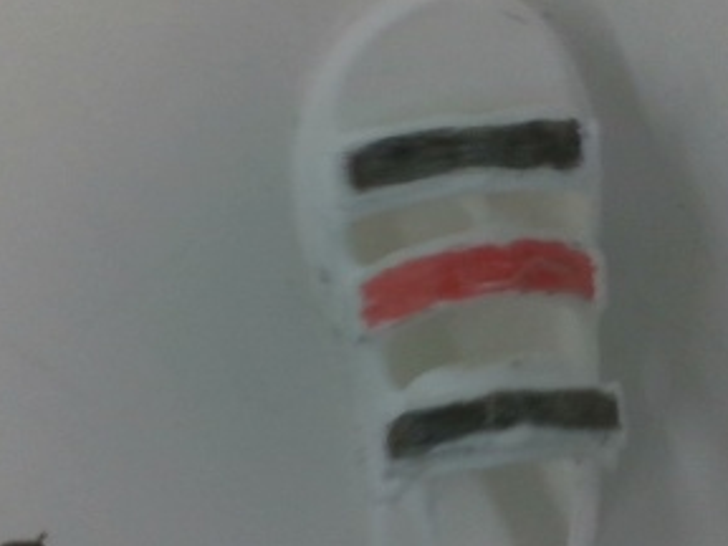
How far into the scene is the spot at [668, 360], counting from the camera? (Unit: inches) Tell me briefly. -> The camera sees the spot at [668, 360] at a depth of 9.1in.
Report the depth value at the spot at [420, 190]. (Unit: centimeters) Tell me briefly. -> The distance between the lens and the spot at [420, 190] is 19.0cm.
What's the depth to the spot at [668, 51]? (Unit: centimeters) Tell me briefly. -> The range from the camera to the spot at [668, 51] is 21.6cm.
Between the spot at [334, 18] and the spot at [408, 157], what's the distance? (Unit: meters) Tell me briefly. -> A straight line from the spot at [334, 18] to the spot at [408, 157] would be 0.037m long.
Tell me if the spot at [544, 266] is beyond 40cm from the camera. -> No.
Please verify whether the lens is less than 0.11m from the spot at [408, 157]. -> No.
